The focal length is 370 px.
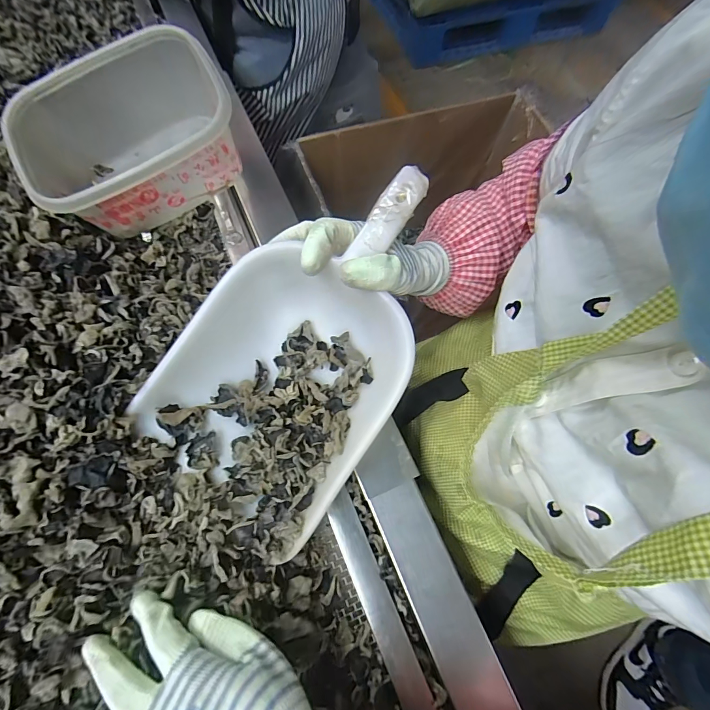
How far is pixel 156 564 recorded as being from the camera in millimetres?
280

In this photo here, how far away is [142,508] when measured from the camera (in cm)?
29.7

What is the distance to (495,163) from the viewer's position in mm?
862

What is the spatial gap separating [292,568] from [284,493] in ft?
0.217

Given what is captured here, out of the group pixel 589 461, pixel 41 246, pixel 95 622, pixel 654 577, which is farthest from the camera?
pixel 41 246

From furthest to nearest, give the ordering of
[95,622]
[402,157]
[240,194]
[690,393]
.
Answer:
[402,157], [240,194], [95,622], [690,393]

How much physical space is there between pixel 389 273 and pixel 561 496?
0.195 meters

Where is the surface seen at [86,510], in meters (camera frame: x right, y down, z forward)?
(-0.203, 0.118, 0.280)

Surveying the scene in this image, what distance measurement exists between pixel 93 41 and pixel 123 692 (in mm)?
826

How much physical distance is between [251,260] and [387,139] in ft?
1.827

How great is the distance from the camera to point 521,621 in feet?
1.268

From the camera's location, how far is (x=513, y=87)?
5.355 feet

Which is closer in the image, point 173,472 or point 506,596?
point 173,472

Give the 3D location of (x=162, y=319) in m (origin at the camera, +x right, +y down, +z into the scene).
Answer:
(-0.194, -0.036, 0.373)

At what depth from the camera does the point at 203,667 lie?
0.221m

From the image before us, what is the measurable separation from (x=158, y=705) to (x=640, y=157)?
40.6cm

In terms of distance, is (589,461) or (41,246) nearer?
(589,461)

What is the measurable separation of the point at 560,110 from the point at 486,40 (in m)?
0.430

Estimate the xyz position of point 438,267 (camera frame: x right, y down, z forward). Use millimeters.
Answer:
(78, -82, 348)

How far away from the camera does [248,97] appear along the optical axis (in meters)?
0.700

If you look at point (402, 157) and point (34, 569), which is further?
point (402, 157)

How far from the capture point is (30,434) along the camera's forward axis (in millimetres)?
281

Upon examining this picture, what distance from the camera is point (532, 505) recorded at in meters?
0.316
